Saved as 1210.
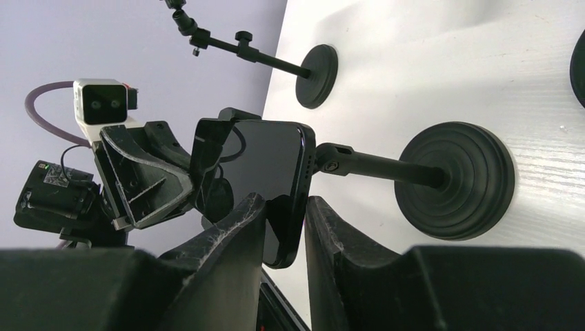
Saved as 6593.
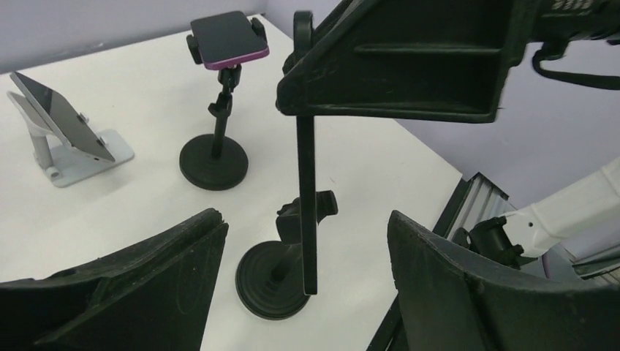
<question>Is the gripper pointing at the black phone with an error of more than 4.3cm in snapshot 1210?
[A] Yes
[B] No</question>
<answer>B</answer>
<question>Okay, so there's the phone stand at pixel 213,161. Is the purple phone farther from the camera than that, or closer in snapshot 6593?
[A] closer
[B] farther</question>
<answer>A</answer>
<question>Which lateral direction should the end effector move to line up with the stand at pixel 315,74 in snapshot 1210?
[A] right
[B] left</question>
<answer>A</answer>
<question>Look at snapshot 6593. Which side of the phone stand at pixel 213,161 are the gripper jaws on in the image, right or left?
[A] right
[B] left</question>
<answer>A</answer>
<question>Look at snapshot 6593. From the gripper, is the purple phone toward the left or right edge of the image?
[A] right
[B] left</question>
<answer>B</answer>
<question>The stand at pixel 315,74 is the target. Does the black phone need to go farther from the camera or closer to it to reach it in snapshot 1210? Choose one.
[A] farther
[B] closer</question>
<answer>A</answer>
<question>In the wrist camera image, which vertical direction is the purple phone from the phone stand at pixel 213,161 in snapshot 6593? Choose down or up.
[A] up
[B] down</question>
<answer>A</answer>
